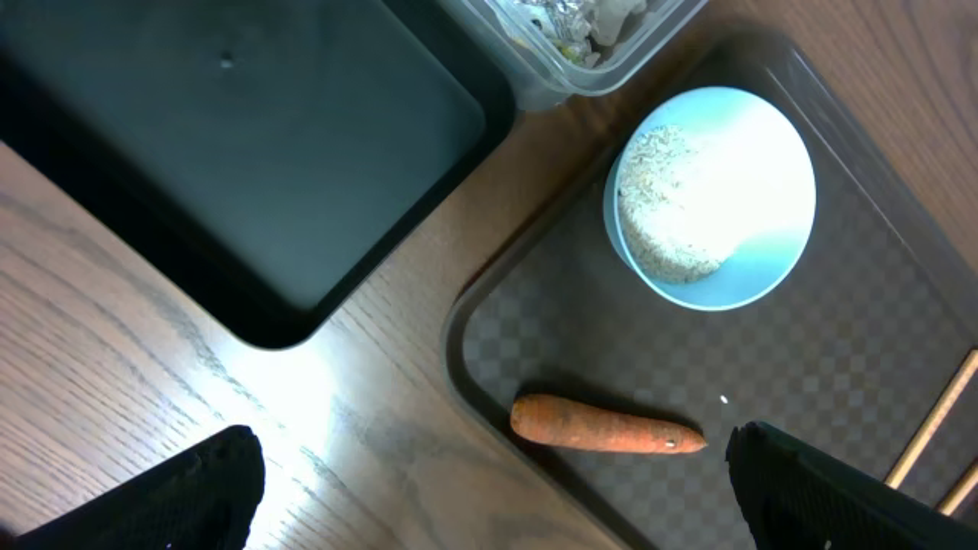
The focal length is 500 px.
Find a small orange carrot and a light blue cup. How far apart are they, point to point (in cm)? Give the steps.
Small orange carrot: at (552, 420), depth ≈ 28.1 cm
Light blue cup: at (725, 115), depth ≈ 28.2 cm
Gap in the image plane ≈ 20.0 cm
Depth gap = 28.2 - 28.1 = 0.1 cm
Total distance = √(gap in the image plane² + depth gap²) = √(20.0² + 0.1²) = 20.0 cm
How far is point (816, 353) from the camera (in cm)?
34.0
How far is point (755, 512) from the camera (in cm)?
8.8
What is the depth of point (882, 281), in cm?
34.4
